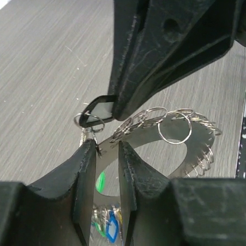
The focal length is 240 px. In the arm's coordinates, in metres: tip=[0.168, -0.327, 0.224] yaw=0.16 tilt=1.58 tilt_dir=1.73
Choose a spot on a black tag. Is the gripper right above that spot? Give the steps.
Black tag: at (97, 109)
Going straight down, the gripper lands at: (107, 151)
Gap right in the image ≈ -0.001 m
Gap up in the image ≈ 0.007 m
Image right, in the arm's axes = (cos(yaw), sin(yaw)) = (cos(0.16), sin(0.16)) = (0.987, 0.159)
Image up, in the arm's axes = (-sin(yaw), cos(yaw)) = (-0.159, 0.987)
Move = gap right × image right + gap up × image up = -0.001 × (0.987, 0.159) + 0.007 × (-0.159, 0.987) = (-0.002, 0.007) m
Goal = tip + move = (0.168, -0.327) + (-0.002, 0.007) = (0.166, -0.320) m
Length of the move = √((-0.002)² + 0.007²) = 0.007 m
Lined up (within 0.02 m)? 0.007 < 0.02, so yes
